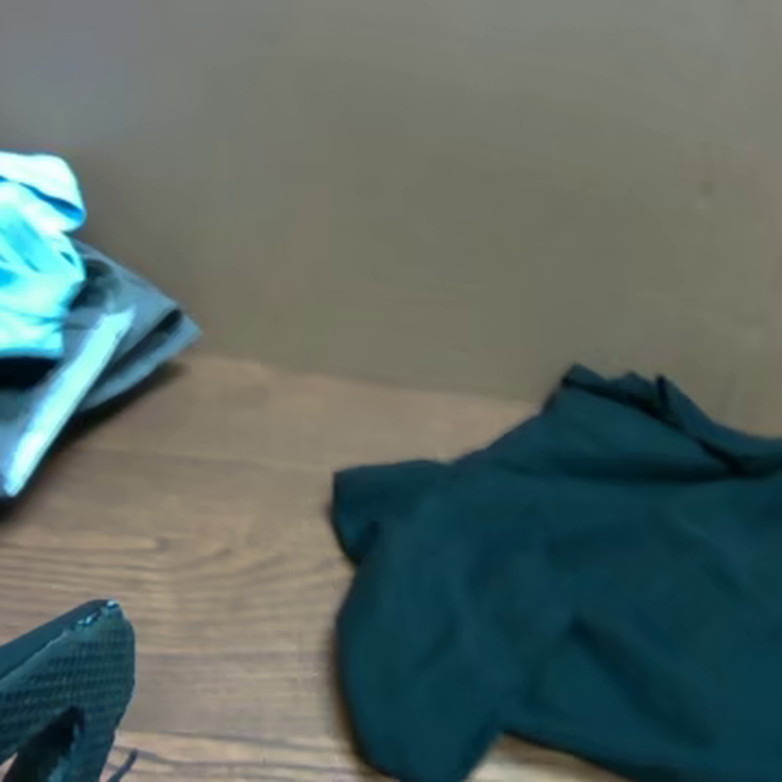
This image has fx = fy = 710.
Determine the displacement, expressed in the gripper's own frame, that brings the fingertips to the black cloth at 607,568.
8.5 cm to the right / 22.4 cm down / 28.3 cm forward.
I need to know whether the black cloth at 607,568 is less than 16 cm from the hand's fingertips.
No.
